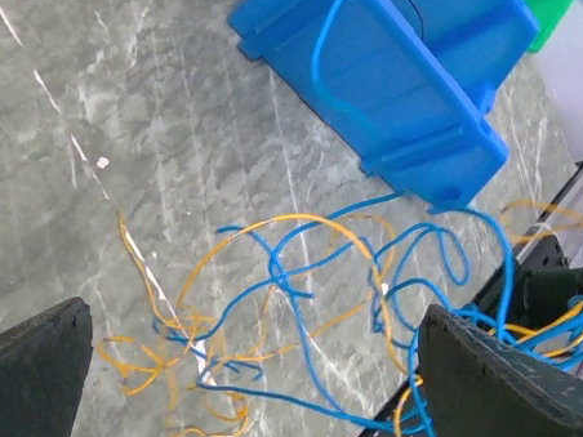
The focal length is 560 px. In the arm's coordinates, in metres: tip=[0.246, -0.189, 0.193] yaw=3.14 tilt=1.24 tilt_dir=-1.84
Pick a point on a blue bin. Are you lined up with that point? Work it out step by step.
Blue bin: at (417, 89)
Where the gripper would land if lowered vertically: (52, 350)
Error right in the picture: about 0.188 m
Error up in the picture: about 0.176 m
Picture right, in the arm's axes = (cos(yaw), sin(yaw)) = (cos(3.14), sin(3.14)) = (-1.000, 0.002)
Picture up, in the arm's axes = (-sin(yaw), cos(yaw)) = (-0.002, -1.000)
Move = error right * picture right + error up * picture up = 0.188 * (-1.000, 0.002) + 0.176 * (-0.002, -1.000) = (-0.188, -0.176) m
Target = tip + move = (0.246, -0.189) + (-0.188, -0.176) = (0.058, -0.365) m
Distance to move = sqrt((-0.188)^2 + (-0.176)^2) = 0.258 m
Lined up (within 0.02 m)? 0.258 >= 0.02, so no
